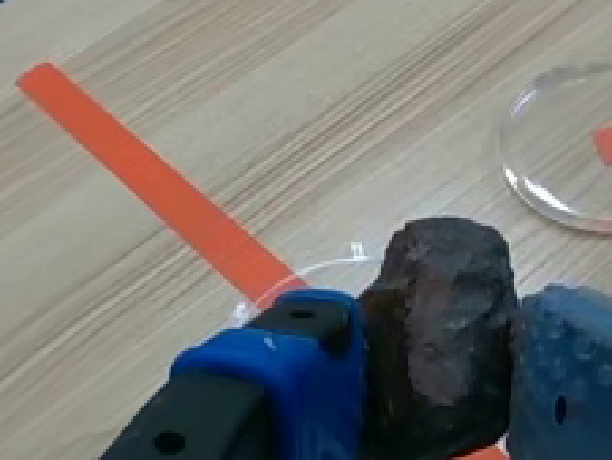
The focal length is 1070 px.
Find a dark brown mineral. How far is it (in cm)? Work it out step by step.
Position in the image: (436, 308)
Edges: (370, 350), (509, 352)
Span in the image = √((509 − 370)² + (352 − 350)²) = 139 px
Real span ≈ 1.7 cm
Depth = focal length × real span / span in the image = 1070 × 1.7 / 139 = 13.1 cm
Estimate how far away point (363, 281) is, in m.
0.396
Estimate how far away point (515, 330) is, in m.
0.135
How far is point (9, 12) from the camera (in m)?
0.533
